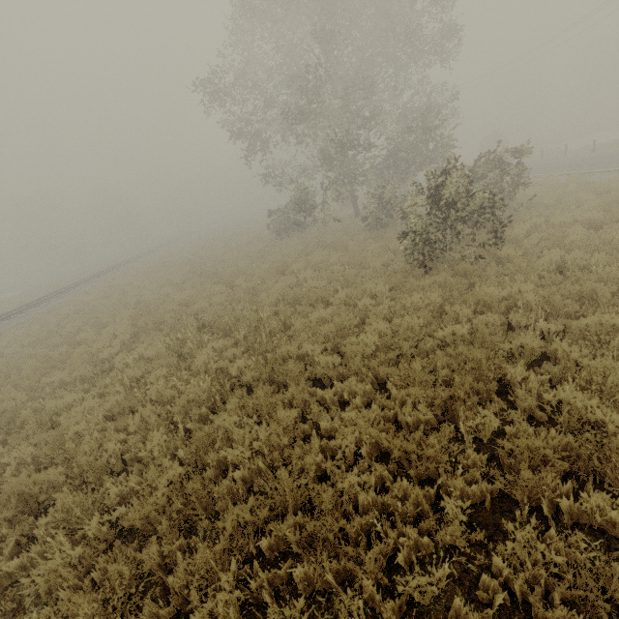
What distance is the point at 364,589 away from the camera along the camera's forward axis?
2.96 metres

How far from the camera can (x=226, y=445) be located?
515 cm

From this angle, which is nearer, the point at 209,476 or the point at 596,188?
the point at 209,476

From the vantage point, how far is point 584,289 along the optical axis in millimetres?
6148

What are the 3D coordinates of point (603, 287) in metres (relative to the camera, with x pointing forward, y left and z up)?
(6.01, -5.70, 0.42)

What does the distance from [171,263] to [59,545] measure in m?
24.6

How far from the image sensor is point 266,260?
57.5 feet

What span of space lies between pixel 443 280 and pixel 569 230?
4983mm

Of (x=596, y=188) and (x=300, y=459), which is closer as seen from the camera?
(x=300, y=459)

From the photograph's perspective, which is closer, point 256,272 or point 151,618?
point 151,618

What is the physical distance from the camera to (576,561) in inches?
114

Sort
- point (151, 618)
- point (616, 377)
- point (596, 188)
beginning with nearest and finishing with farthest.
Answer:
1. point (151, 618)
2. point (616, 377)
3. point (596, 188)

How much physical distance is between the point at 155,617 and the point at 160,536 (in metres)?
0.79

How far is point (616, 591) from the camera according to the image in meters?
2.61

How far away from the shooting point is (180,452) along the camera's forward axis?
526 centimetres

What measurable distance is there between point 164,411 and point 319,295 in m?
5.54

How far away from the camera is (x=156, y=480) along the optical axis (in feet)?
14.8

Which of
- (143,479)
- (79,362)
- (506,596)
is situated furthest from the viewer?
(79,362)

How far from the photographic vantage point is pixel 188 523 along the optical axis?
4.31 meters

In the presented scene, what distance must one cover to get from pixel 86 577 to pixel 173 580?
4.24 feet
